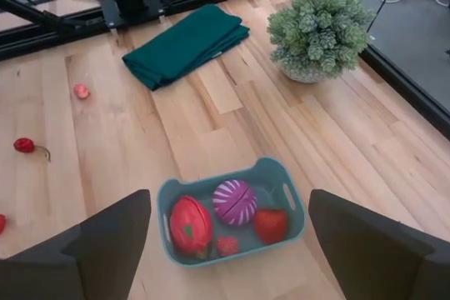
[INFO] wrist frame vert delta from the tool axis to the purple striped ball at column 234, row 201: Down: 11.0 centimeters.
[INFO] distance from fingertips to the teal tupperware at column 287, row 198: 22.8 centimeters.
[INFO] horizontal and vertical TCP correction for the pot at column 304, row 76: Right: 14.3 centimeters; up: 1.7 centimeters.
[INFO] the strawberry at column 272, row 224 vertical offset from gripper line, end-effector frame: Down: 13.2 centimeters.
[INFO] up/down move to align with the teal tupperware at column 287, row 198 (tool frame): Down: 10.9 centimeters.
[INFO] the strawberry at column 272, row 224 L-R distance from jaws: Right: 6.2 centimeters.
